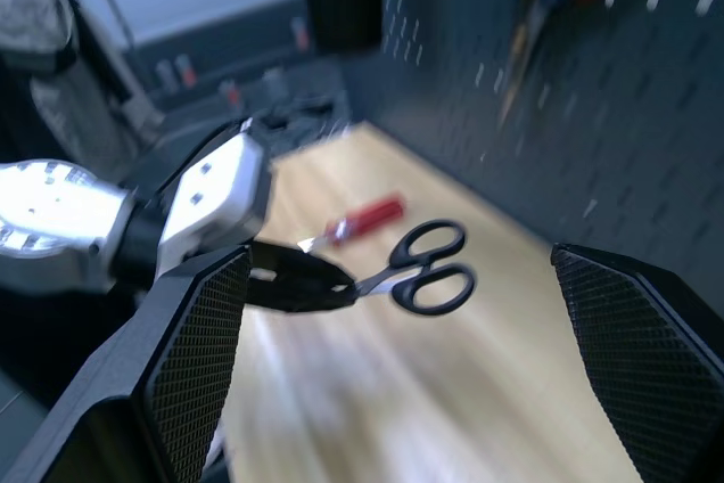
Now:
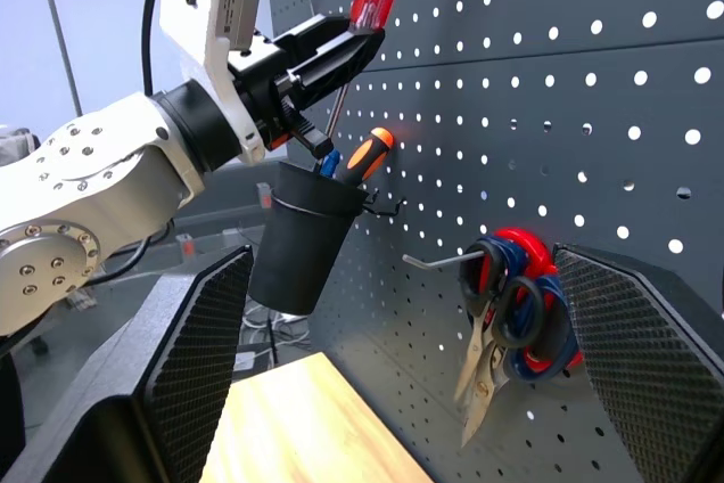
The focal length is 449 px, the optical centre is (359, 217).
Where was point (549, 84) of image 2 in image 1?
out of view
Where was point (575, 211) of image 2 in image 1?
out of view
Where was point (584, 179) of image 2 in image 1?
out of view
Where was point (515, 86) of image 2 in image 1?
out of view
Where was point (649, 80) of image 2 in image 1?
out of view
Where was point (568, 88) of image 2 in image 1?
out of view
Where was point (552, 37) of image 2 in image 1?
out of view
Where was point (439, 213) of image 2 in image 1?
out of view
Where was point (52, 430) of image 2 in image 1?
on the gripper
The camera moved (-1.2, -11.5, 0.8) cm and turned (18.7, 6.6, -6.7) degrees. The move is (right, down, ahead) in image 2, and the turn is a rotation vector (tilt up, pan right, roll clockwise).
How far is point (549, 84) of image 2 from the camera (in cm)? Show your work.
Same point in image 1: out of view, so can't triangulate
Depth ≈ 22.5 cm
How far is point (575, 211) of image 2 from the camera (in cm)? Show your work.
Same point in image 1: out of view, so can't triangulate
Depth ≈ 22.2 cm
